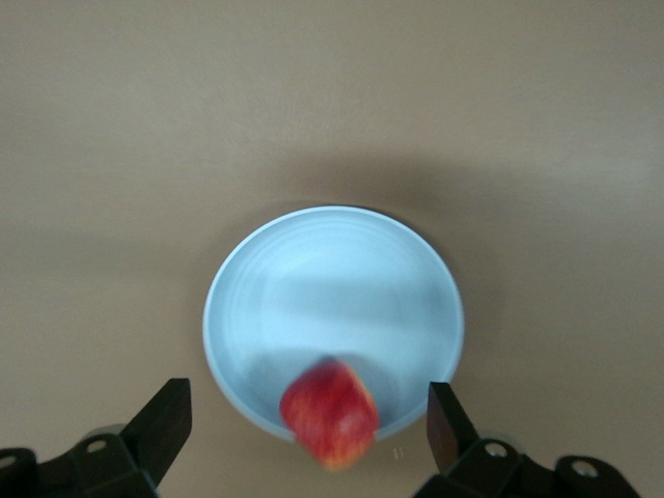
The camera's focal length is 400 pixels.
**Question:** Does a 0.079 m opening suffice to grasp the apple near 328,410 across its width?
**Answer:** yes

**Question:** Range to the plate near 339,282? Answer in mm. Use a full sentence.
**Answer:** From the lens, the plate near 339,282 is about 320 mm away.

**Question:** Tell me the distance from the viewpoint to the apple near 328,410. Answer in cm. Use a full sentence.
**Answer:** Along the camera's viewing axis, the apple near 328,410 is 28.0 cm out.

